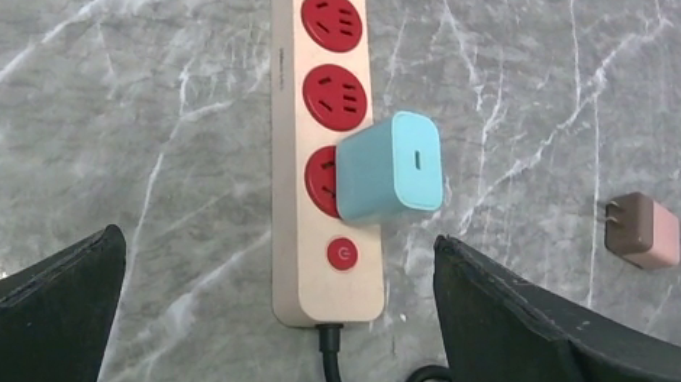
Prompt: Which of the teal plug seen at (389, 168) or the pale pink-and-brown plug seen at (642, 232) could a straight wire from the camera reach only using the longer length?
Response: the pale pink-and-brown plug

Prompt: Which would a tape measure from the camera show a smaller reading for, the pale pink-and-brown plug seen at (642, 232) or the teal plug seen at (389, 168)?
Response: the teal plug

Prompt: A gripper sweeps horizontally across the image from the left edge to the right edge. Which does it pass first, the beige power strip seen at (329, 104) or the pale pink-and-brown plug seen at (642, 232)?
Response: the beige power strip

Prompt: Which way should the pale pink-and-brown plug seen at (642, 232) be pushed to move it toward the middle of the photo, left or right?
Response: left

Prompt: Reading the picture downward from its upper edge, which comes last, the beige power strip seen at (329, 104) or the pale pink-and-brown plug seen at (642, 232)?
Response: the pale pink-and-brown plug

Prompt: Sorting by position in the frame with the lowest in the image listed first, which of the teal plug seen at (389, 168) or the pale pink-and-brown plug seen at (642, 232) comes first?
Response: the pale pink-and-brown plug

